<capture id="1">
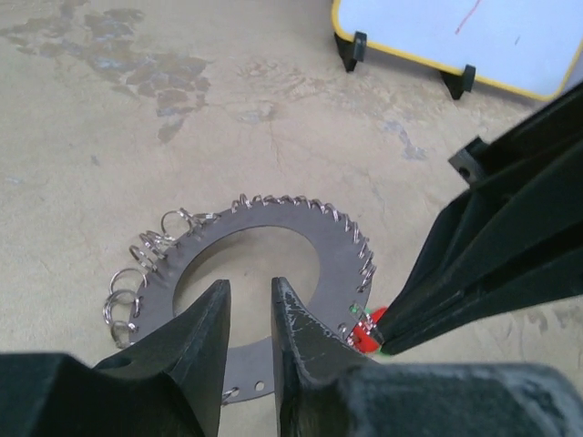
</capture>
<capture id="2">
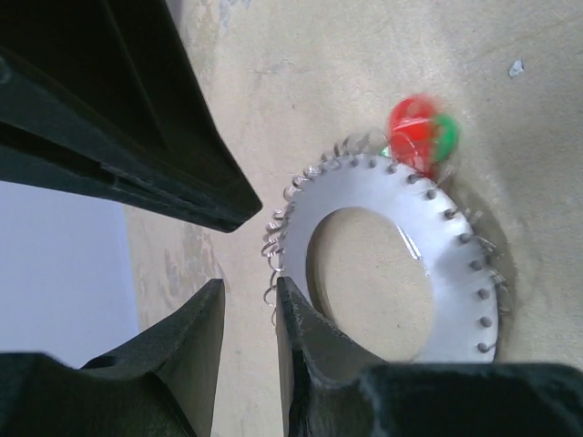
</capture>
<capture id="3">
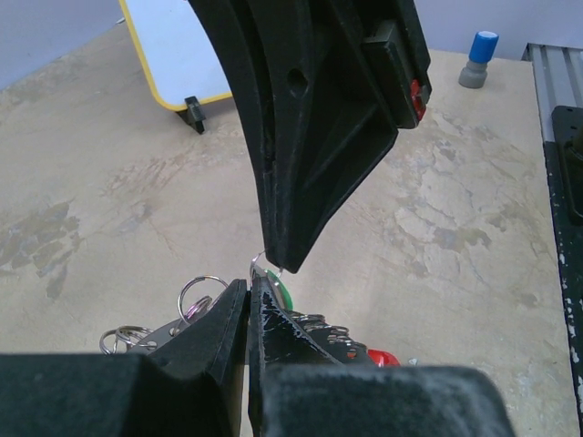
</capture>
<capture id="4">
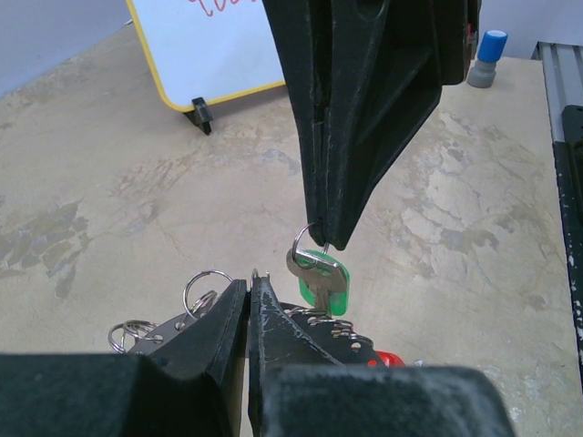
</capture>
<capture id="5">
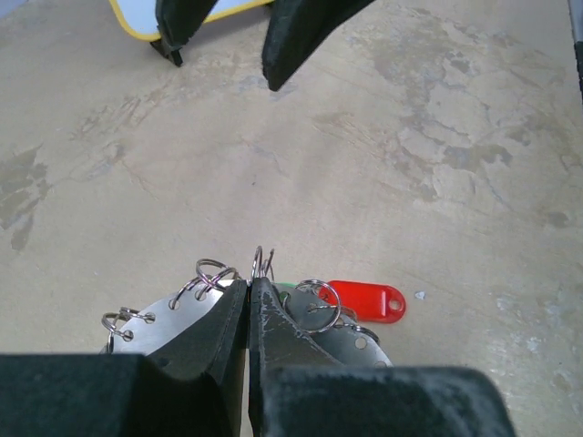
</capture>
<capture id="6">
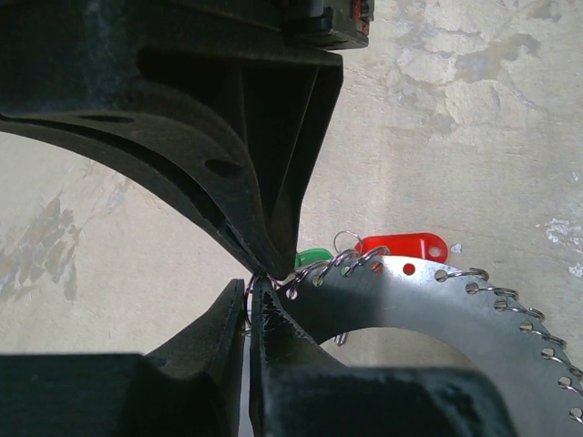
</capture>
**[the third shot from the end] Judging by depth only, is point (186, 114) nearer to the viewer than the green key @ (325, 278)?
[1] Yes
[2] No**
[2]

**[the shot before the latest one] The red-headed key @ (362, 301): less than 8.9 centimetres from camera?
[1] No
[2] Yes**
[1]

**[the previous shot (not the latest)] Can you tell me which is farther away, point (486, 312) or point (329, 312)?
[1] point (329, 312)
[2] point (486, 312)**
[2]

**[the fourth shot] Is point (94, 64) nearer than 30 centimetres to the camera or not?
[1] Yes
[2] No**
[2]

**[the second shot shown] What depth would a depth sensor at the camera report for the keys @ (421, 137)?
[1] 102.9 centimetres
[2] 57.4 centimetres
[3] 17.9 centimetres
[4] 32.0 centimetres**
[3]

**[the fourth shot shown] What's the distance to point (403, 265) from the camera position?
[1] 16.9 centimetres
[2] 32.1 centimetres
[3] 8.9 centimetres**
[2]

